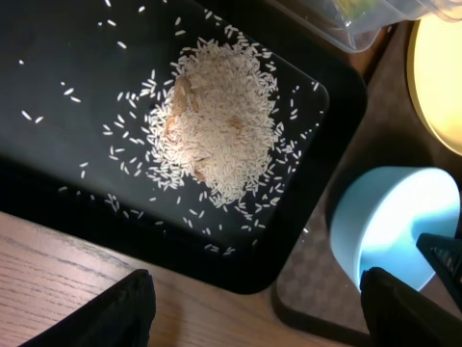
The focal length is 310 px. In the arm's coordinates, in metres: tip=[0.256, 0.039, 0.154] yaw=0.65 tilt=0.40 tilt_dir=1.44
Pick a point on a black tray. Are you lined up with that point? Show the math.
Black tray: at (1, 176)
Going straight down, the gripper lands at: (196, 180)
Offset right in the picture ≈ -0.132 m
Offset up in the picture ≈ 0.008 m
Picture right, in the arm's axes = (cos(yaw), sin(yaw)) = (cos(0.65), sin(0.65)) = (0.796, 0.605)
Picture up, in the arm's axes = (-sin(yaw), cos(yaw)) = (-0.605, 0.796)
Move = offset right * picture right + offset up * picture up = -0.132 * (0.796, 0.605) + 0.008 * (-0.605, 0.796) = (-0.110, -0.073) m
Target = tip + move = (0.256, 0.039) + (-0.110, -0.073) = (0.146, -0.034) m
Distance to move = sqrt((-0.110)^2 + (-0.073)^2) = 0.132 m
Lined up (within 0.02 m)? 0.132 >= 0.02, so no
